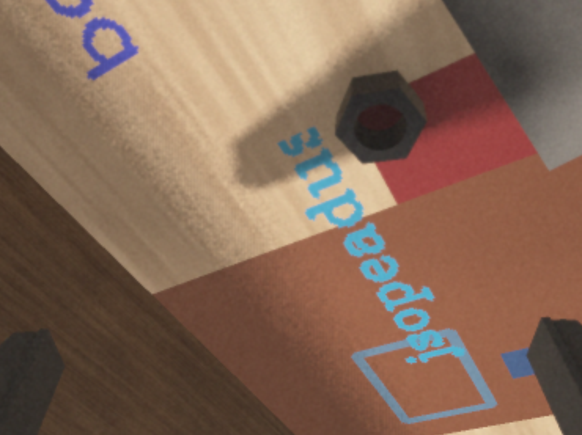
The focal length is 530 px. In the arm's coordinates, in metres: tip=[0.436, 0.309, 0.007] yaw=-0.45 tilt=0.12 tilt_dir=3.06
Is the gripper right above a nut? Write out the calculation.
Nut: at (386, 138)
Going straight down, the gripper lands at: (307, 236)
Error right in the image ~ 0.017 m
Error up in the image ~ 0.032 m
Image right, in the arm's axes = (cos(yaw), sin(yaw)) = (cos(-0.45), sin(-0.45)) = (0.900, -0.435)
Image up, in the arm's axes = (-sin(yaw), cos(yaw)) = (0.435, 0.900)
Move = error right * image right + error up * image up = 0.017 * (0.900, -0.435) + 0.032 * (0.435, 0.900) = (0.029, 0.021) m
New position = tip + move = (0.436, 0.309) + (0.029, 0.021) = (0.465, 0.330) m
Length of the move = sqrt(0.029**2 + 0.021**2) = 0.036 m
Lined up (within 0.02 m)? 0.036 >= 0.02, so no
